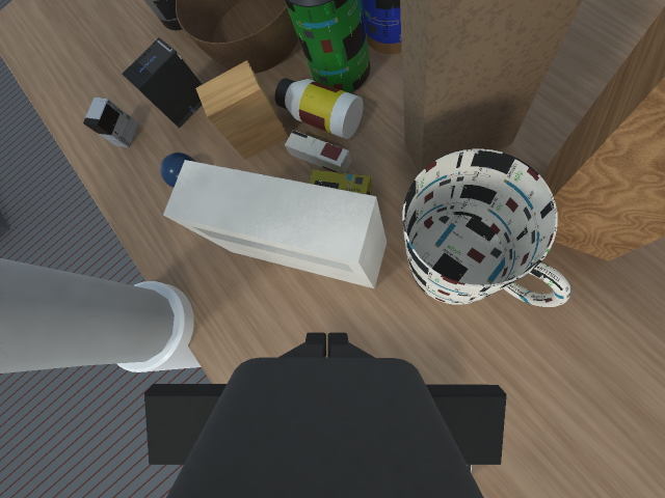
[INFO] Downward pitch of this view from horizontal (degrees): 71
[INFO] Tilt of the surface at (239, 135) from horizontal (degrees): 90
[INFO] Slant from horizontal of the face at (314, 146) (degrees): 0
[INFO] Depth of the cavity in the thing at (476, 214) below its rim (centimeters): 11
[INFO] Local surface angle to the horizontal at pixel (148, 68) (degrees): 1
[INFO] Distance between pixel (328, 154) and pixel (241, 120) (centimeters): 9
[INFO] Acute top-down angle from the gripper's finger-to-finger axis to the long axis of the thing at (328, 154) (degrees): 28
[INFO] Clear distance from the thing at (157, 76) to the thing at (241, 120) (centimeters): 7
